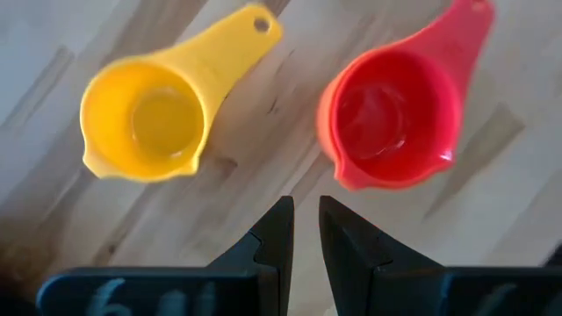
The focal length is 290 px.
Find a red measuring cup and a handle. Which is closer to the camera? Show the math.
Red measuring cup: at (389, 118), depth ≈ 21.5 cm
Handle: at (448, 42), depth ≈ 16.5 cm
Comparison: 16.5 < 21.5
Closer to the camera: handle
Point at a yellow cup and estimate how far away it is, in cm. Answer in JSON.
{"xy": [153, 97], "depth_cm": 19.8}
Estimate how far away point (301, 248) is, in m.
0.229
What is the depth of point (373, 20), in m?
0.214
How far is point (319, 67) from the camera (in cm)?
21.3
